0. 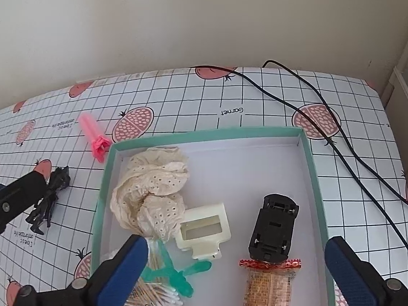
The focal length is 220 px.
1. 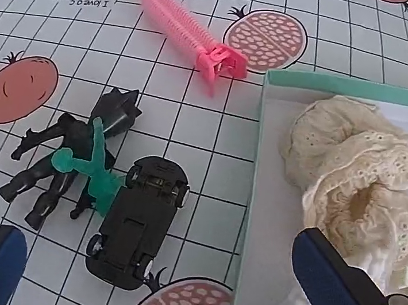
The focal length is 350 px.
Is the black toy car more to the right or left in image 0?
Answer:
right
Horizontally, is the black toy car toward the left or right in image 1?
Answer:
left
